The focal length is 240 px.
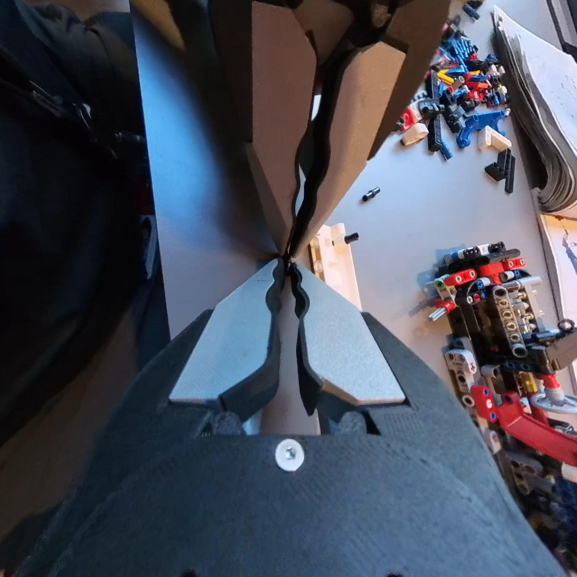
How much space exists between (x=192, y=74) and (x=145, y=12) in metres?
0.045

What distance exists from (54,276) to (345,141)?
0.156 meters

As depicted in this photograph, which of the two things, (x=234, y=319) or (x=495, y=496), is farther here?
(x=234, y=319)

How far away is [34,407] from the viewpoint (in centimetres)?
14.1

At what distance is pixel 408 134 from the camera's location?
0.671 ft

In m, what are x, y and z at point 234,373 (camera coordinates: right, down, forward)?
(-0.016, 0.025, 0.071)

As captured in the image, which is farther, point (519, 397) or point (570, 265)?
point (570, 265)

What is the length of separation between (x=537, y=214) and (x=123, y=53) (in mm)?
452

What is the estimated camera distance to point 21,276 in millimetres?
107

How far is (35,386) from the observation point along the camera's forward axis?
0.129 meters

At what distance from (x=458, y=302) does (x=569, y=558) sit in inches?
6.25

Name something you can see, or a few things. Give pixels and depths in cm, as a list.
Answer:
- loose black pin (370, 193): 18.6 cm
- thick instruction booklet (537, 109): 26.2 cm

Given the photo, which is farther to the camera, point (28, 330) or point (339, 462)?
point (28, 330)

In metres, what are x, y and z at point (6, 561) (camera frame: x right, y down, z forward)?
(-0.185, 0.179, 0.159)

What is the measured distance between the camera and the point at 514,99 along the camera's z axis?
0.288m

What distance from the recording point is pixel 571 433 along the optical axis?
159 mm

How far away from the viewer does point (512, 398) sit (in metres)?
0.165

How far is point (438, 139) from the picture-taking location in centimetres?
21.8
